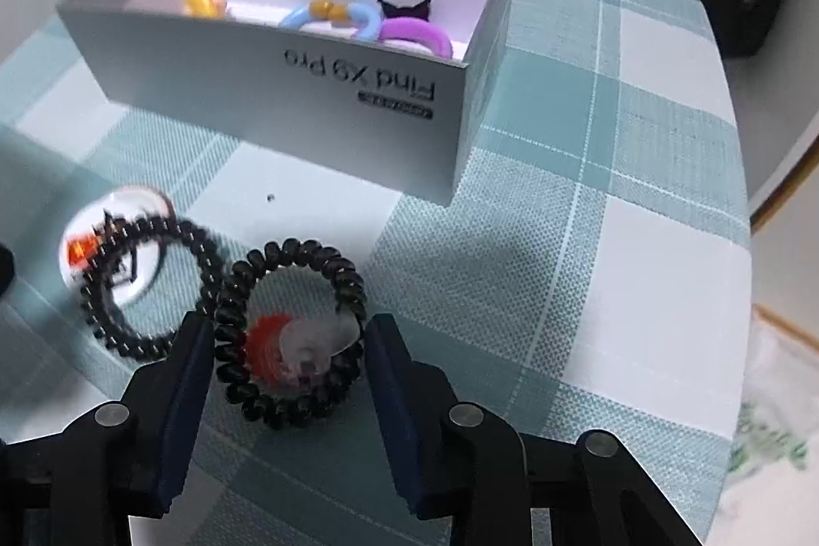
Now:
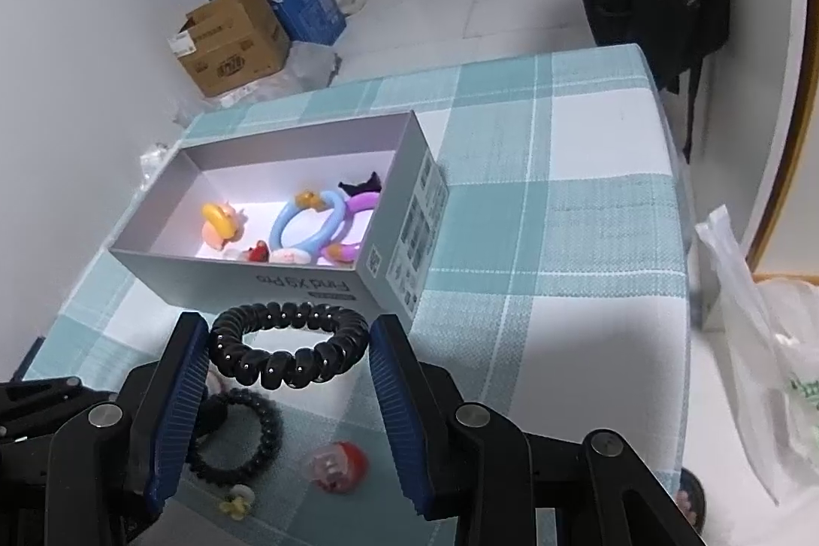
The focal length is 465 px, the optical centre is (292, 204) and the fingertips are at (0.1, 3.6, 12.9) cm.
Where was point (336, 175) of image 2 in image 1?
out of view
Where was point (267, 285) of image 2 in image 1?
[298, 71]
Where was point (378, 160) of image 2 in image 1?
out of view
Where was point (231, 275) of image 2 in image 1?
[240, 47]
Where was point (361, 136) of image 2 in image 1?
out of view
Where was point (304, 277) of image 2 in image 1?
[368, 63]
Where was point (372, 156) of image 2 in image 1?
out of view
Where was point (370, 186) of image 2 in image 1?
[416, 12]
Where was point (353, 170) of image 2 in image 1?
out of view
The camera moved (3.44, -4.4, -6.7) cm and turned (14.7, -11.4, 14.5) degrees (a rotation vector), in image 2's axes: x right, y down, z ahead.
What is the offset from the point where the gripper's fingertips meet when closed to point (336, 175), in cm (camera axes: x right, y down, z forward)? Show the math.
Same point in image 1: out of view, so can't triangulate
Depth ≈ 28.1 cm
Right of the camera = (x - centre x) * depth / focal length = (336 - 292) * 28.1 / 465 = 2.7 cm
Down from the camera = (y - centre y) * depth / focal length = (175 - 204) * 28.1 / 465 = -1.8 cm
Offset = (right, down, depth) - fingertips = (2.7, -1.8, 28.1) - (0.1, 3.6, 12.9) = (2.6, -5.4, 15.2) cm
Would closing now pinch that exact spot? no
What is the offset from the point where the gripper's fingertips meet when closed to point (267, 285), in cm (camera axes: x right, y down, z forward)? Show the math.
Same point in image 1: (298, 71)
Lens distortion: small
Without the rotation = (298, 71) rotated by (-14.7, 11.4, -14.5) degrees = (371, 183)
Disparity in x = 371 - 267 = 104 px
Pixels from centre = 371 - 292 = 79 px
Depth = (focal length * move right - pixels from centre * move ahead) / disparity = (465 * 3.44 - 79 * (-6.7)) / 104 = (1599.6 - (-529.3)) / 104 = 2128.9 / 104 = 20.5 cm
Right of the camera = (x - centre x) * depth / focal length = (267 - 292) * 20.5 / 465 = -1.1 cm
Down from the camera = (y - centre y) * depth / focal length = (285 - 204) * 20.5 / 465 = 3.6 cm
Offset = (right, down, depth) - fingertips = (-1.1, 3.6, 20.5) - (0.1, 3.6, 12.9) = (-1.2, 0.0, 7.6) cm
Would closing now pinch that exact spot? no
